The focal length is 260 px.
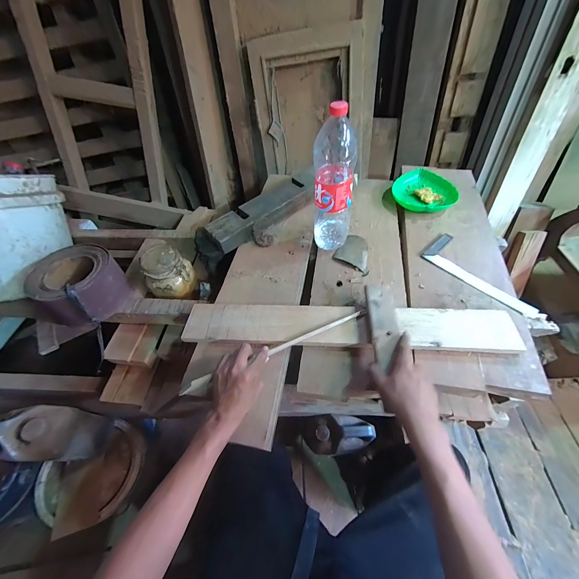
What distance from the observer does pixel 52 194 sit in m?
0.673

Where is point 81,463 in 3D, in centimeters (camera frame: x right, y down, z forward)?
(-61.7, 51.4, 75.9)

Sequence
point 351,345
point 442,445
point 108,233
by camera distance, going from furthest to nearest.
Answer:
point 108,233
point 351,345
point 442,445

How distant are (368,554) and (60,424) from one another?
0.717 metres

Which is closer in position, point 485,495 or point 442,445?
point 442,445

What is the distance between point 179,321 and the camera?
2.131 ft

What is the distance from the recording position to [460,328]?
0.502m

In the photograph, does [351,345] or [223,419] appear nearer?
[223,419]

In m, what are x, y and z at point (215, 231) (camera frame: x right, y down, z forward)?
(-0.194, -0.153, 0.674)

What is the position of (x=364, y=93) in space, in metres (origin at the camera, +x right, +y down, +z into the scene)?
(0.244, -0.638, 0.834)

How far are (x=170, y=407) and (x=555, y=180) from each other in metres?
1.772

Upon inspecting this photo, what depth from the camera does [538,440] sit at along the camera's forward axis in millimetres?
961

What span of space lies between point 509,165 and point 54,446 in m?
1.571

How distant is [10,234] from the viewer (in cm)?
63.5

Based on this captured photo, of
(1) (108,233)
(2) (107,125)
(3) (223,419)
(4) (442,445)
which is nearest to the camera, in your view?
(4) (442,445)

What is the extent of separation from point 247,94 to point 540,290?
5.385 ft

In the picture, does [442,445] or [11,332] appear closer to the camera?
[442,445]

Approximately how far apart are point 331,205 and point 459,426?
0.997 metres

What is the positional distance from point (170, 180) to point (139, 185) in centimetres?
30.1

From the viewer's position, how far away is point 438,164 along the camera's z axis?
1.016m

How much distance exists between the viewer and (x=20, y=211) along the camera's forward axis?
0.616 m

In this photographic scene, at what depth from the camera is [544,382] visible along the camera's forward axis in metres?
0.447

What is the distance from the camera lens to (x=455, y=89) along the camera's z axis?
2.871 ft
